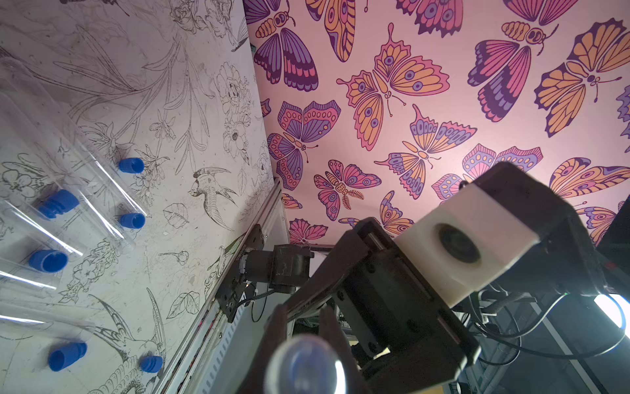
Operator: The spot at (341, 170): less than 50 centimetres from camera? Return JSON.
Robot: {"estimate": false}
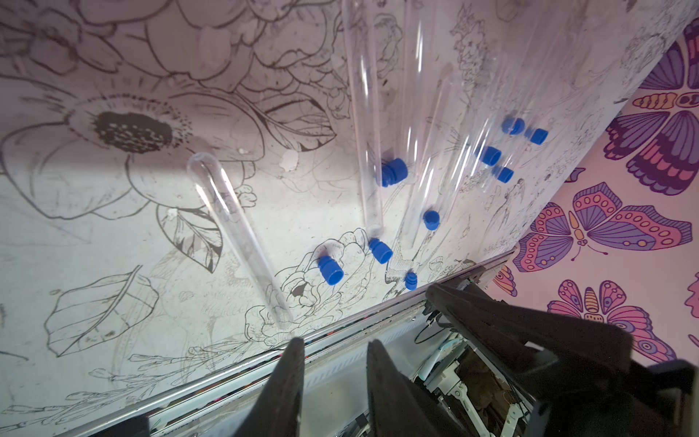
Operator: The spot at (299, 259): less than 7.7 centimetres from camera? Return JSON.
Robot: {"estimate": false}
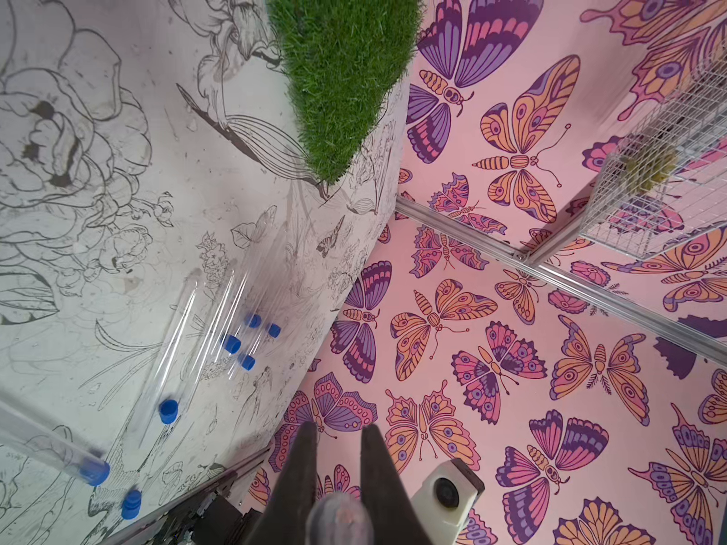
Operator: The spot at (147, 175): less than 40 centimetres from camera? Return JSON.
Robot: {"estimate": true}
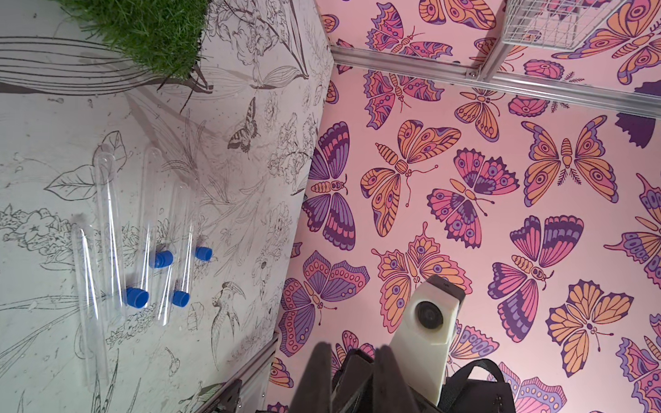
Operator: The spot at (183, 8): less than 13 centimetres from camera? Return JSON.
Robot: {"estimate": false}
